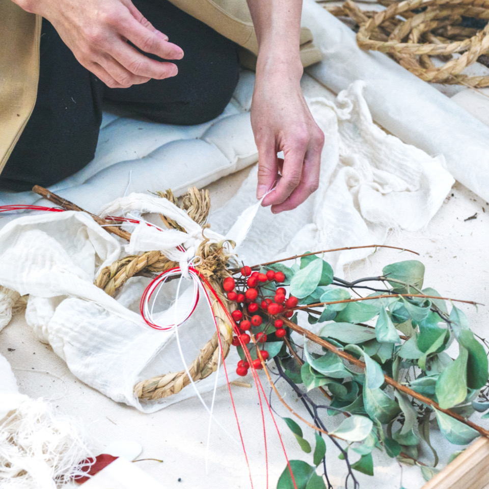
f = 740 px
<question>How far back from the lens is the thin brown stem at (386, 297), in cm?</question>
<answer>75.3cm</answer>
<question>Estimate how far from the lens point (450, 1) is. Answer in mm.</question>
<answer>1244mm</answer>
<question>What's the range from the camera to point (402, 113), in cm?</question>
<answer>110.6cm</answer>
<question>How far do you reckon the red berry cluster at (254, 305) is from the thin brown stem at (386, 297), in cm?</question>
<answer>13.6cm</answer>
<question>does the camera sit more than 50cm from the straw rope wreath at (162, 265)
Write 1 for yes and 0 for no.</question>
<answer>1</answer>
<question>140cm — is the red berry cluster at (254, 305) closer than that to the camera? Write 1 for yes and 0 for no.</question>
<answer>1</answer>
